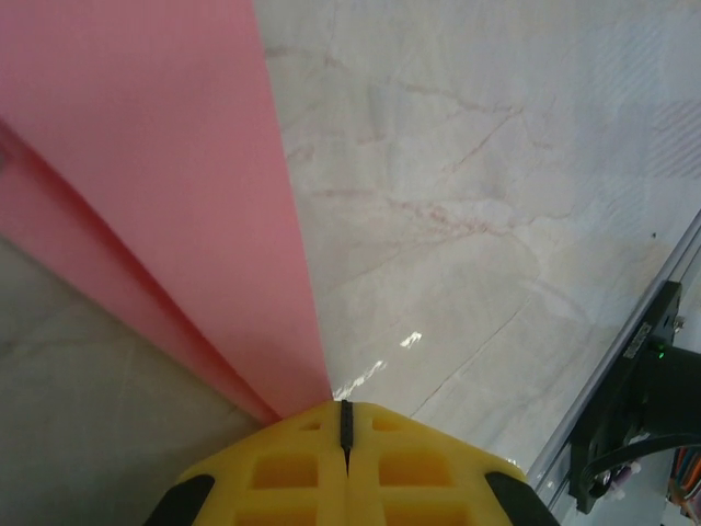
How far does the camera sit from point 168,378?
0.068 meters

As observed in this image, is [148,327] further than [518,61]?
No

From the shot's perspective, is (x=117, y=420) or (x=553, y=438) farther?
(x=553, y=438)

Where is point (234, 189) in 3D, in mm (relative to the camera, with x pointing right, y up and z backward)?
(-17, 12, -67)

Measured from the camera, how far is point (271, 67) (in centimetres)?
6.9

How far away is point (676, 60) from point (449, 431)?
250 mm

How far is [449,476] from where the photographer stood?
64 mm

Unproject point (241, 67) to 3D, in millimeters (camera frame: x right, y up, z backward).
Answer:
(-15, 29, -64)

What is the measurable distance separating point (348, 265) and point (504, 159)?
0.067 metres

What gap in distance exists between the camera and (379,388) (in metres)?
0.107

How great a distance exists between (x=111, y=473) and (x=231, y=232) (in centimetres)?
4.1

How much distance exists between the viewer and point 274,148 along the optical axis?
0.071 m

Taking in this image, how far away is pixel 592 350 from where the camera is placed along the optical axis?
0.776 ft

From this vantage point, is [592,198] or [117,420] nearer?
[117,420]

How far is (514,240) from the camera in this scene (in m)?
0.143

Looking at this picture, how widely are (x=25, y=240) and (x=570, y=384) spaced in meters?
0.236

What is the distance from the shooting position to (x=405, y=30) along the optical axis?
8.9 centimetres
